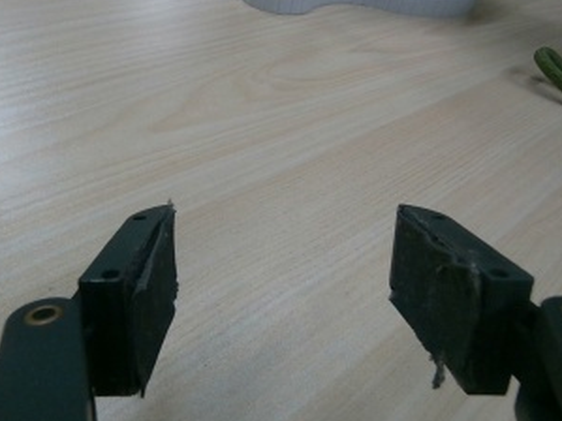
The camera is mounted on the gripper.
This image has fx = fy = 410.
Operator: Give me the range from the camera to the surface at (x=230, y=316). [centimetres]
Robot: approximately 12.9cm
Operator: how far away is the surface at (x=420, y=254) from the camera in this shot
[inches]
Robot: approximately 3.5in
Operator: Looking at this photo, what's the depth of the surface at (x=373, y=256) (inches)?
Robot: approximately 6.3in
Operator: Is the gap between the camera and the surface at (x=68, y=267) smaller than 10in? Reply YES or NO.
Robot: YES
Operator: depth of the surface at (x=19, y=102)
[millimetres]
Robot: approximately 181mm
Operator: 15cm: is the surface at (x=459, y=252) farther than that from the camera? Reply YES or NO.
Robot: NO
